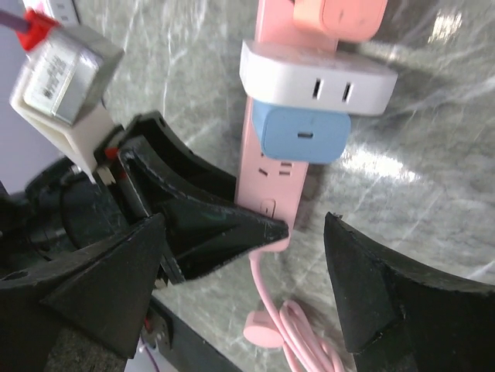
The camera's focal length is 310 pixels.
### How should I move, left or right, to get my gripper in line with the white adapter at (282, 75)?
Right

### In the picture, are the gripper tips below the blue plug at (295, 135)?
Yes

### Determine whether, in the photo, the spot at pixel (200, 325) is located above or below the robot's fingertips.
Below

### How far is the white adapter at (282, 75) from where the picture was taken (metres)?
~0.115 m

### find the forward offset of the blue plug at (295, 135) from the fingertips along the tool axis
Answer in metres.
~0.027 m

